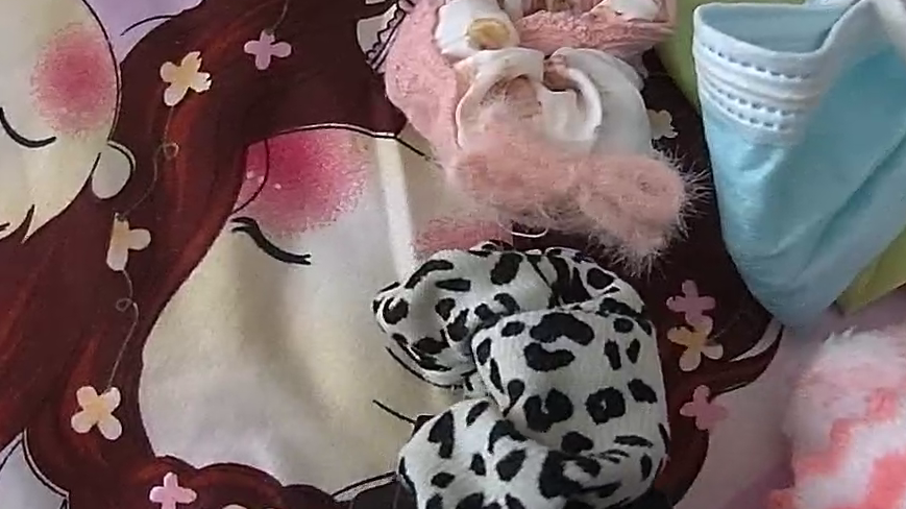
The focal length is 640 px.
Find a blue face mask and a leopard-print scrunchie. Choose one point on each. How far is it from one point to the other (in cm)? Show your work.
Blue face mask: pixel (837, 117), depth ≈ 10.4 cm
Leopard-print scrunchie: pixel (554, 432), depth ≈ 9.0 cm
Difference across the image ≈ 7.5 cm
Depth difference = 10.4 - 9.0 = 1.4 cm
Straight-line distance = sqrt(difference across the image^2 + depth difference^2) = sqrt(7.5^2 + 1.4^2) = 7.6 cm
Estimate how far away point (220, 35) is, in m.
0.136
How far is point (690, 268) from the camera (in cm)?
14.6
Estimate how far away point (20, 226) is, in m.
0.116
